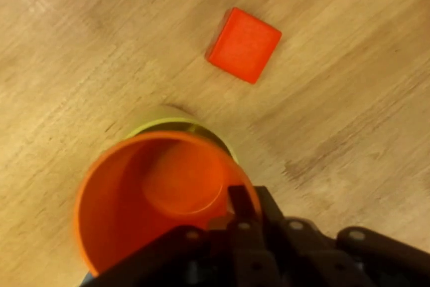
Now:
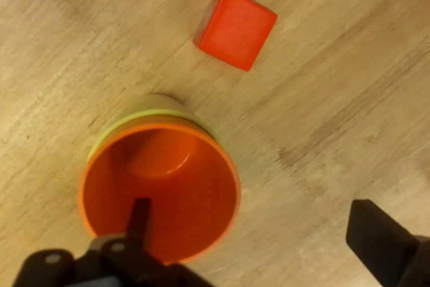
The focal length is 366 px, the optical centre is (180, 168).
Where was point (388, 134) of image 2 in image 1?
[394, 151]
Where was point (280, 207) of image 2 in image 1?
hidden
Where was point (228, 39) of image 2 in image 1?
[236, 53]
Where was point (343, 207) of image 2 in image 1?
[349, 223]
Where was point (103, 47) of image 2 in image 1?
[122, 59]
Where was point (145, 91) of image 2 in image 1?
[158, 100]
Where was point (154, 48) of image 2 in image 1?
[168, 61]
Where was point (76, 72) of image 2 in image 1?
[97, 81]
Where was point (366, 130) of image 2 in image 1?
[371, 147]
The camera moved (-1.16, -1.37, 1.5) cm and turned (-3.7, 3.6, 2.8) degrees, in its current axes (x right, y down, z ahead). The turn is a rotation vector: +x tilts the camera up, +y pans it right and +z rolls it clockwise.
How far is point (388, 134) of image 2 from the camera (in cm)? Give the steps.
Same point in image 1: (394, 151)
Lens distortion: small
With the camera's turn undone = (394, 151) rotated by (3.7, -3.6, -2.8) degrees = (364, 119)
Disparity in x = 364 - 388 = -24 px
Pixels from centre = 364 - 180 = 184 px
Depth = (focal length * move right - pixels from centre * move ahead) / disparity = (366 * (-1.16) - 184 * 1.5) / (-24) = (-424.56 - 276) / (-24) = -700.56 / (-24) = 29.2 cm
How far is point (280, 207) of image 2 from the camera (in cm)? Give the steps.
Same point in image 1: hidden, so can't triangulate
Depth: about 30.6 cm
